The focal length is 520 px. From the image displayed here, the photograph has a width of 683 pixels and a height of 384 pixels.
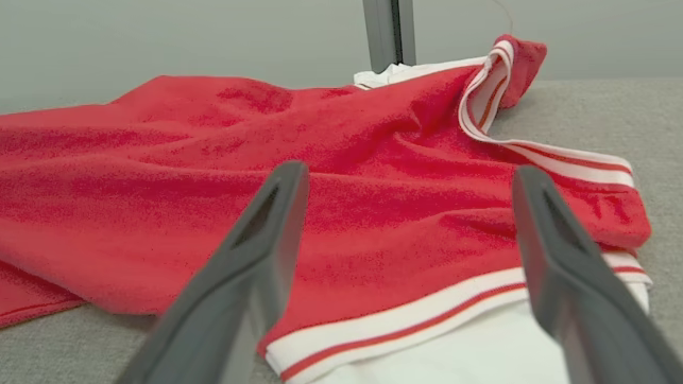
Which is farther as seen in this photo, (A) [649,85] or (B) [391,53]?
(B) [391,53]

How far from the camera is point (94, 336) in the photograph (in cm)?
23.6

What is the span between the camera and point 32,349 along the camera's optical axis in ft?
0.774

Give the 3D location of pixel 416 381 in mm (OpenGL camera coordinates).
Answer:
(27, -68, -190)

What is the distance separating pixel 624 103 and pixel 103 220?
1.066 ft

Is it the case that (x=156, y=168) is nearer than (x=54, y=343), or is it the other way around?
(x=54, y=343)

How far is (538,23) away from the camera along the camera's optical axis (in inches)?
24.26

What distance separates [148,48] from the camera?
2.547ft

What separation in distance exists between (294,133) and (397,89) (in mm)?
66

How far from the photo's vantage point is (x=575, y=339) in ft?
0.237

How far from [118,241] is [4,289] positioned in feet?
0.168

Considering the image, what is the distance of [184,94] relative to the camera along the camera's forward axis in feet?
1.121

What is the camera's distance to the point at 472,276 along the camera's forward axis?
0.218 meters

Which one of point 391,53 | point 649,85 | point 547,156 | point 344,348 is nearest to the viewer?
point 344,348

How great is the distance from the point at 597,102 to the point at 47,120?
0.349 m

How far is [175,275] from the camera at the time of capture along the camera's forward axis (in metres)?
0.247

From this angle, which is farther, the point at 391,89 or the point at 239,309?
the point at 391,89

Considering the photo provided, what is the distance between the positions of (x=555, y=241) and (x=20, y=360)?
0.230 metres

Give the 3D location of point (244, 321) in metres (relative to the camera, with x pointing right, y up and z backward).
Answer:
(-0.014, -0.019, -0.079)

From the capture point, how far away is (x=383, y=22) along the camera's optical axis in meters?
0.672

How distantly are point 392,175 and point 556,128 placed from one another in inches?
4.63

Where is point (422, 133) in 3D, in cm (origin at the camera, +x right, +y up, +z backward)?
(4.8, 3.5, -30.4)

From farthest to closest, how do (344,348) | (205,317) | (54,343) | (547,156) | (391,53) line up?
(391,53)
(547,156)
(54,343)
(344,348)
(205,317)
